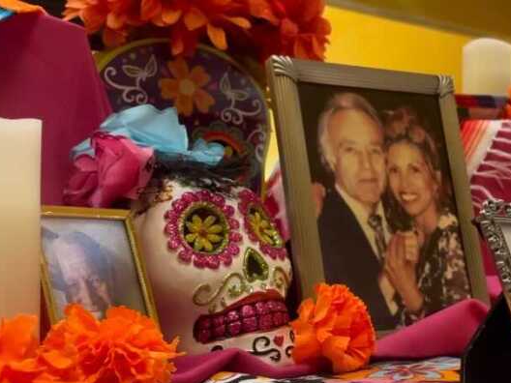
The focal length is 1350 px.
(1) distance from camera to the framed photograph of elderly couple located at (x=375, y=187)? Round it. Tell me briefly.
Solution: The camera is 1.26 m from the framed photograph of elderly couple located at (x=375, y=187).
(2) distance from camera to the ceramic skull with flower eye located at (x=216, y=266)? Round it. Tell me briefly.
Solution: The camera is 1.08 m from the ceramic skull with flower eye located at (x=216, y=266).
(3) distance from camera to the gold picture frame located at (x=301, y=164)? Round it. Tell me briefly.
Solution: The camera is 1.20 m from the gold picture frame located at (x=301, y=164).
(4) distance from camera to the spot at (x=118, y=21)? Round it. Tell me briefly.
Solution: The camera is 1.17 m from the spot at (x=118, y=21).
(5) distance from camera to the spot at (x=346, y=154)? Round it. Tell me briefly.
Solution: The camera is 1.24 m from the spot at (x=346, y=154).
